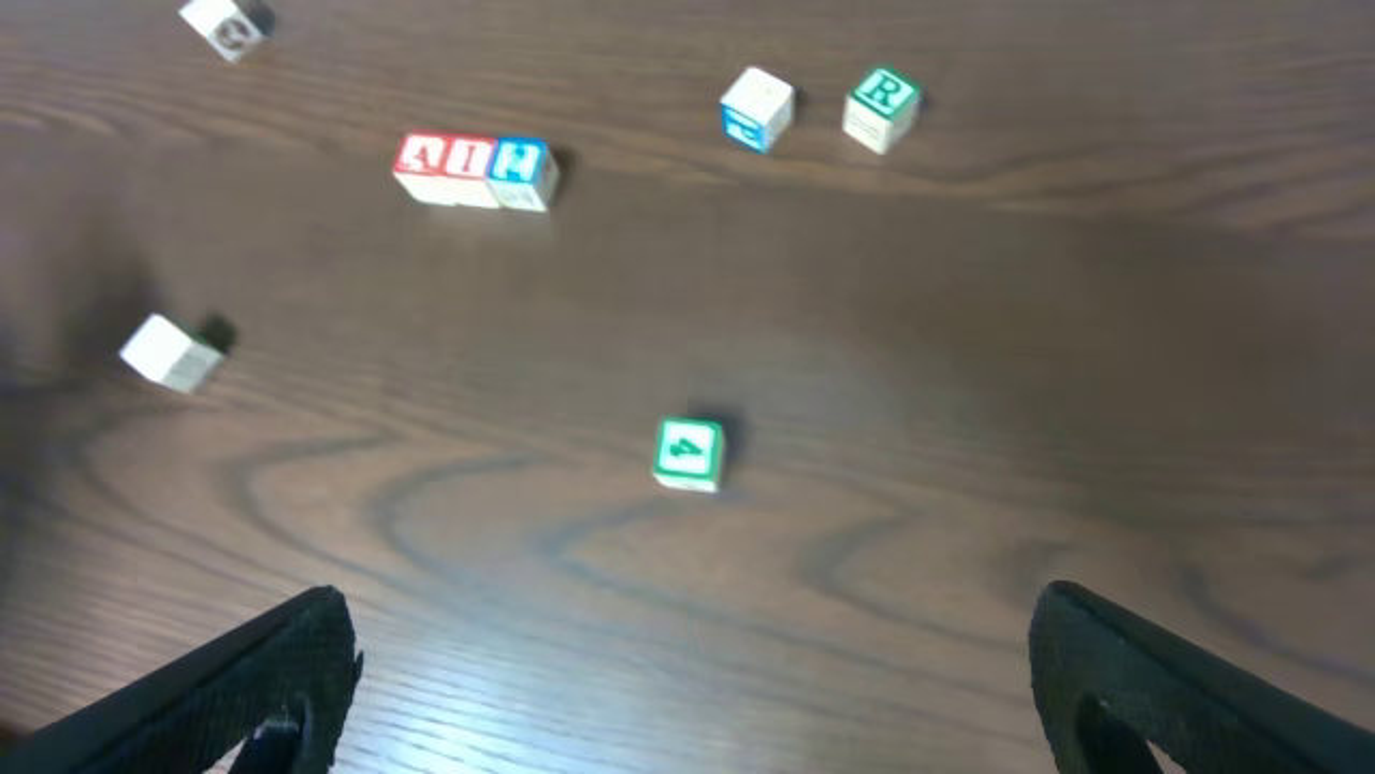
**Question:** Find the true width of the cube located at (757, 104).
**Answer:** 4.0cm

**Question:** Could you tell me how far apart the cube located at (757, 104) and the green block located at (886, 93) really are?
**Answer:** 7.2cm

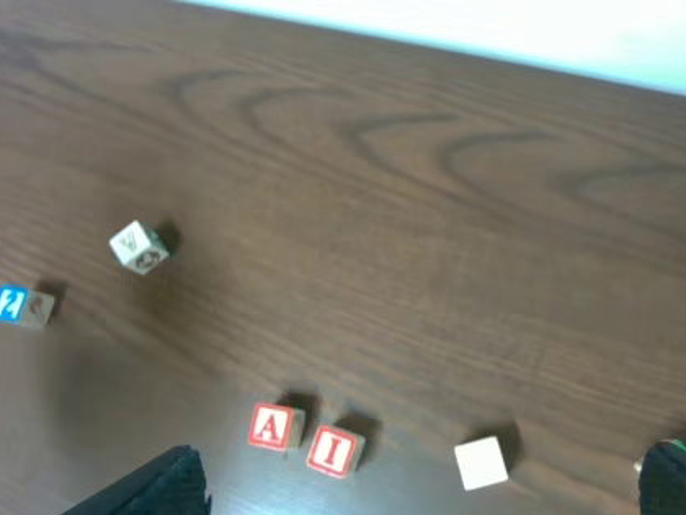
**Question:** Find the true width of the block located at (138, 247).
**Answer:** 3.8cm

**Question:** Could you tell me how far apart the block located at (138, 247) and the cube located at (22, 308) really are?
**Answer:** 11.4cm

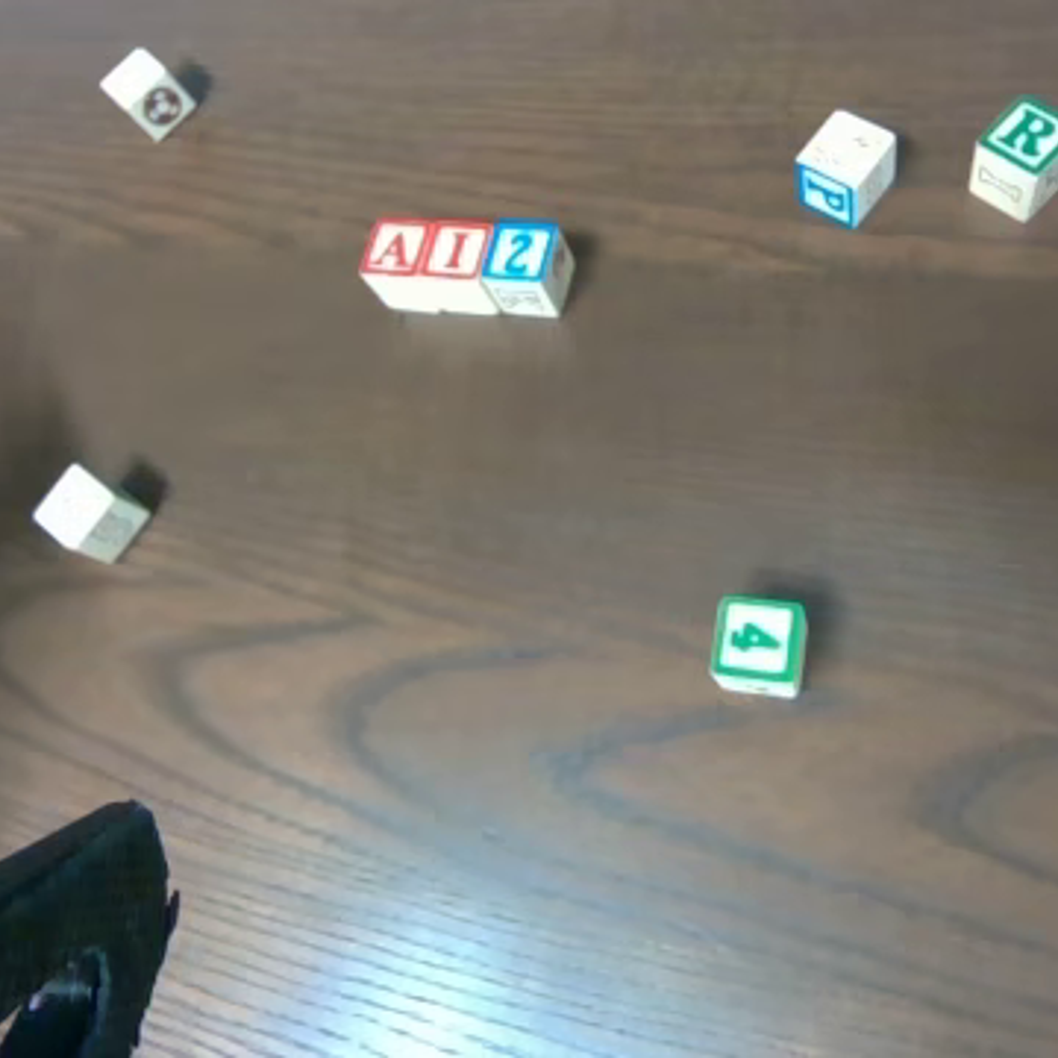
**Question:** Could you tell me how far apart the cube located at (756, 662) and the block located at (1024, 148) really are?
**Answer:** 23.0cm

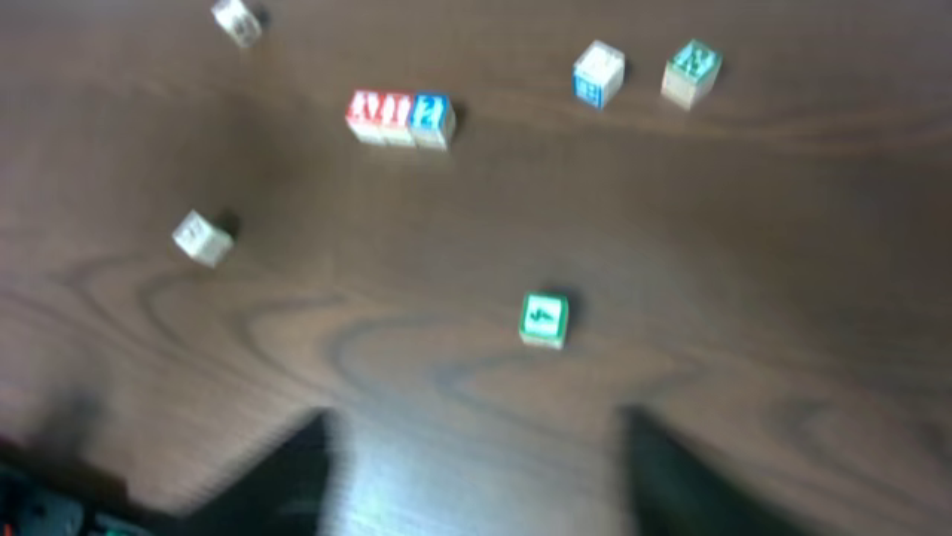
**Question:** Could you tell me how far apart the green block located at (695, 61) and the cube located at (600, 66) really are?
**Answer:** 7.1cm

